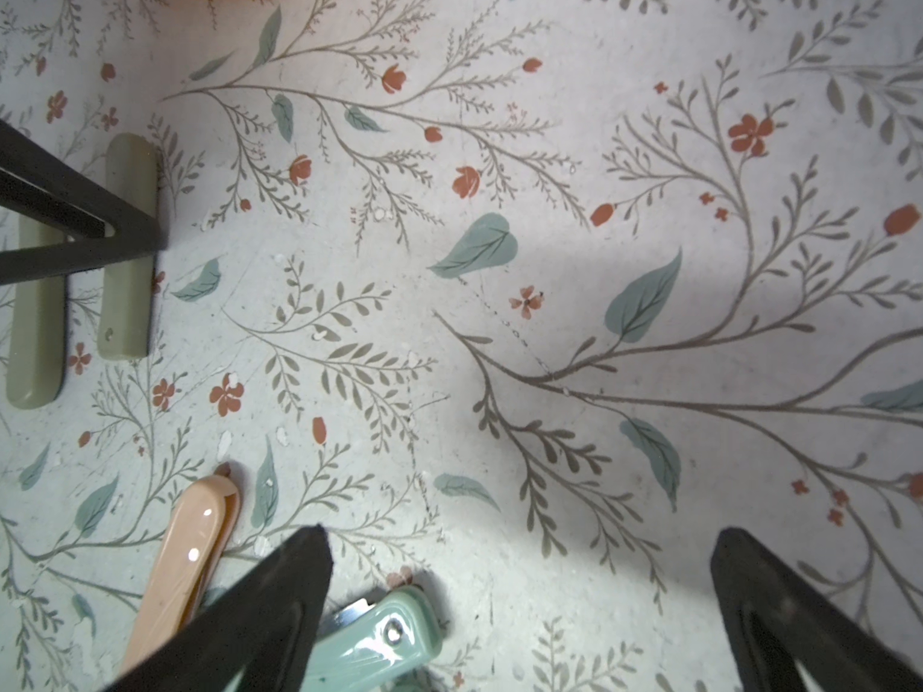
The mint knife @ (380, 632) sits seven centimetres from the gripper's fingertips.
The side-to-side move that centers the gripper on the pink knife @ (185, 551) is thirteen centimetres to the left.
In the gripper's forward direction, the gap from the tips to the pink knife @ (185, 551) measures four centimetres.
